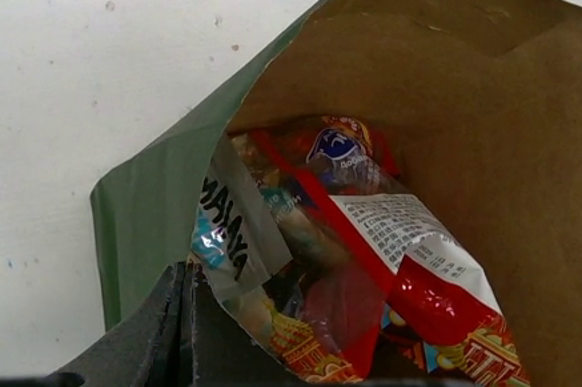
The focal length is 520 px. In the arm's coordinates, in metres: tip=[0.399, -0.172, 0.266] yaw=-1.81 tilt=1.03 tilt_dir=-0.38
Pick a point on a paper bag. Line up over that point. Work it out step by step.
Paper bag: pixel (496, 85)
Spot straight below the gripper: (121, 273)
Gap right in the picture ≈ 0.159 m
Gap up in the picture ≈ 0.088 m
Picture right, in the arm's axes = (cos(yaw), sin(yaw)) = (cos(-1.81), sin(-1.81)) = (-0.237, -0.972)
Picture up, in the arm's axes = (-sin(yaw), cos(yaw)) = (0.972, -0.237)
Move = gap right · picture right + gap up · picture up = 0.159 · (-0.237, -0.972) + 0.088 · (0.972, -0.237) = (0.048, -0.175) m
Goal = tip + move = (0.399, -0.172) + (0.048, -0.175) = (0.447, -0.347) m
Length of the move = √(0.048² + (-0.175)²) = 0.181 m
Lined up to begin with (within 0.02 m)? 0.181 ≥ 0.02, so no
